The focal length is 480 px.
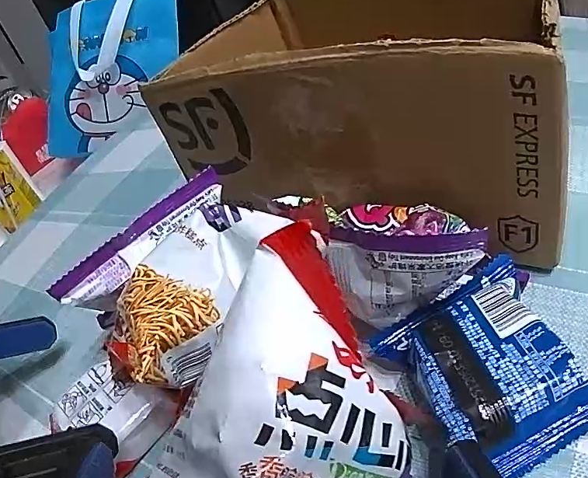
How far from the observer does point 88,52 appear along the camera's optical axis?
67.0cm

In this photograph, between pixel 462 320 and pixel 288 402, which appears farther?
pixel 462 320

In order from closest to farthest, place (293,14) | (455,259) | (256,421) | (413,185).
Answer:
(256,421) → (455,259) → (413,185) → (293,14)

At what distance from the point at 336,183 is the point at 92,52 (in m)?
0.61

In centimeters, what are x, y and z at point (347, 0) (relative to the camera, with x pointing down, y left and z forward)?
(-18.2, -4.1, 32.9)

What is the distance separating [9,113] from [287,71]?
0.89 meters

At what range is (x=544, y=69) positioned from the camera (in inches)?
5.86

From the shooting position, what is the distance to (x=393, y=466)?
0.12m

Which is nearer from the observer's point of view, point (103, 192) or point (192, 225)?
point (192, 225)

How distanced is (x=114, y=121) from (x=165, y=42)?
5.97 inches

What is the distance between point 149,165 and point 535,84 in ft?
1.23

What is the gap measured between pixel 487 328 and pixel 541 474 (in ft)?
0.20

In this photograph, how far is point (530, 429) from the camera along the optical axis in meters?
0.14

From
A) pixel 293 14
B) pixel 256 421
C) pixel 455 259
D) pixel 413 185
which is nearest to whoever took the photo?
pixel 256 421

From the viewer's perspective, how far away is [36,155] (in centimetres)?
87.9

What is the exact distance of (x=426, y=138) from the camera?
198mm

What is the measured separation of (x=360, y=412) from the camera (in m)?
0.12

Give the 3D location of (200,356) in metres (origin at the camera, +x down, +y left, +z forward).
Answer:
(0.039, 0.031, 0.153)

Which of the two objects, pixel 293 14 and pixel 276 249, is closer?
pixel 276 249

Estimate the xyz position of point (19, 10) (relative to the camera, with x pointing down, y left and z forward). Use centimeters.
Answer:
(-169.4, 186.2, 266.7)

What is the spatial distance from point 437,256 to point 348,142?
85 mm

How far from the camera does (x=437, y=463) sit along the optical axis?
0.521 feet

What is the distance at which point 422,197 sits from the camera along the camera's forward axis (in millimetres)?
221
